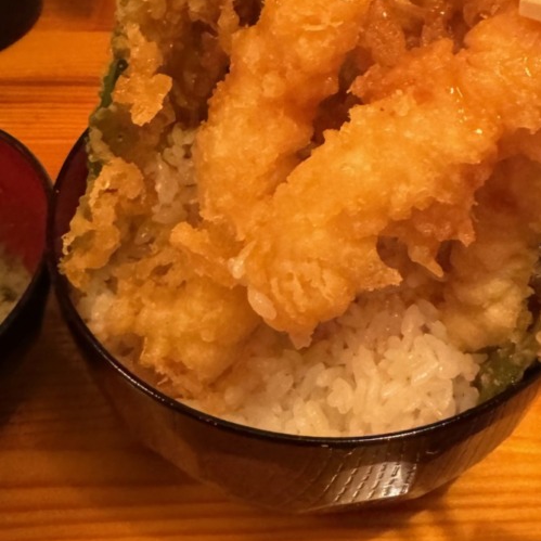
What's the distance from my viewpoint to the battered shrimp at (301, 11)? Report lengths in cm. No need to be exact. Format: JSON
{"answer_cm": 29}
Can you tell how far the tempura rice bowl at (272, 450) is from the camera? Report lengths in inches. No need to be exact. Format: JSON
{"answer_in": 11}
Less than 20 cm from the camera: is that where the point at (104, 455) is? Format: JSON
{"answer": false}
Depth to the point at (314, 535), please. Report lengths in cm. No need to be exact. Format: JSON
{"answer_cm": 31}
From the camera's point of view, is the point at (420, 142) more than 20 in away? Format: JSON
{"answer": false}
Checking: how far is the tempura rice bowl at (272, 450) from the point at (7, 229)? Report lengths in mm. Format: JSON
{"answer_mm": 126}
